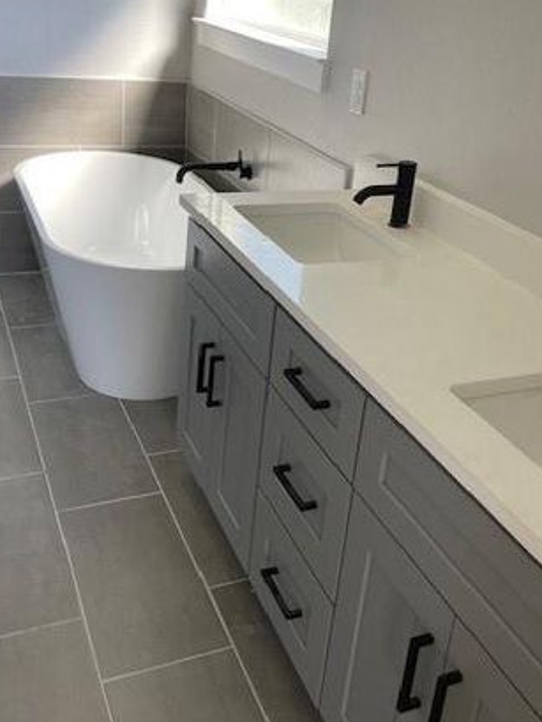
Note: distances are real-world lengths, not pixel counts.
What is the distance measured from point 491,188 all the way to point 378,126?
0.52 meters

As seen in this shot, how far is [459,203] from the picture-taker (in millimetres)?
1772

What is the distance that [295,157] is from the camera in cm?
255

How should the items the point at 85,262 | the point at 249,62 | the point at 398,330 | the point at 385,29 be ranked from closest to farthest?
the point at 398,330 → the point at 385,29 → the point at 85,262 → the point at 249,62

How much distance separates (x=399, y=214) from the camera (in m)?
1.89

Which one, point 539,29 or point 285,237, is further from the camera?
point 285,237

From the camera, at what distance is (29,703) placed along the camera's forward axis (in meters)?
1.63

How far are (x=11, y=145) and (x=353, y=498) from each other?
2.70 meters

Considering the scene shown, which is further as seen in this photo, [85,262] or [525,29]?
[85,262]

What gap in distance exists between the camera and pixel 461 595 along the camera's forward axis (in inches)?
41.1

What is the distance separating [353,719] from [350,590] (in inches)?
8.8

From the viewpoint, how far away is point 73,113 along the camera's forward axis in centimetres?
342

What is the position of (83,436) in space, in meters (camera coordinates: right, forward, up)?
(-0.59, 2.47, -0.24)

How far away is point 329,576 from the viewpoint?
1437mm

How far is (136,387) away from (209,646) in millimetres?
1075

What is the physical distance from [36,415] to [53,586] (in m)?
0.77

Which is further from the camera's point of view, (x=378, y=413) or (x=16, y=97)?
(x=16, y=97)

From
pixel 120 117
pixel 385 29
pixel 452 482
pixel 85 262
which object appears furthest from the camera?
pixel 120 117

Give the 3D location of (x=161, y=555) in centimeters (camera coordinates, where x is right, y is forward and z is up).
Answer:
(-28, 204, -49)

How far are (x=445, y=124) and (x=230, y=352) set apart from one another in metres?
0.74

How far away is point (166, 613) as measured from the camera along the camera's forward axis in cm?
187

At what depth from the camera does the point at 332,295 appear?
1.47m

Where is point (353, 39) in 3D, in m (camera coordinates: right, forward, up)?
(0.24, 2.14, 0.91)
